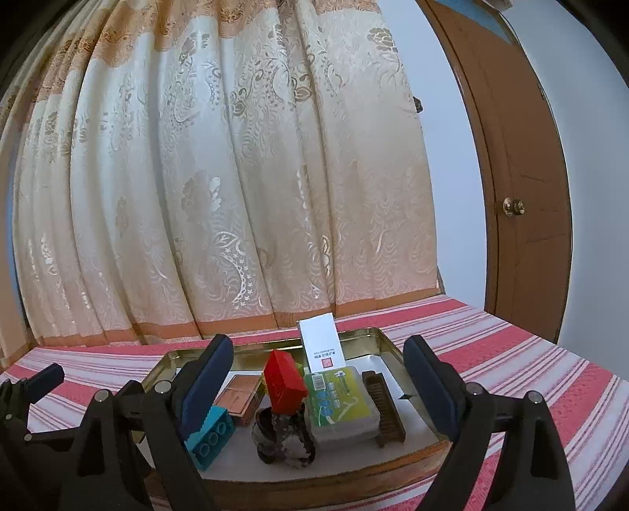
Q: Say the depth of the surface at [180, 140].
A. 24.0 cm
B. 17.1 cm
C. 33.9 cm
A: C
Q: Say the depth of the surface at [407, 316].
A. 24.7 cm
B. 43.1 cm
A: B
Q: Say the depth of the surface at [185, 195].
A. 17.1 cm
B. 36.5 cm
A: B
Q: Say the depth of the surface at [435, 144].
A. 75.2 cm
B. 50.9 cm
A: B
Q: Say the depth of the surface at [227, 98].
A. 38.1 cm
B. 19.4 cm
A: A
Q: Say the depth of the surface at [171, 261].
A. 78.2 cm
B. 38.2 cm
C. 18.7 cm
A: B
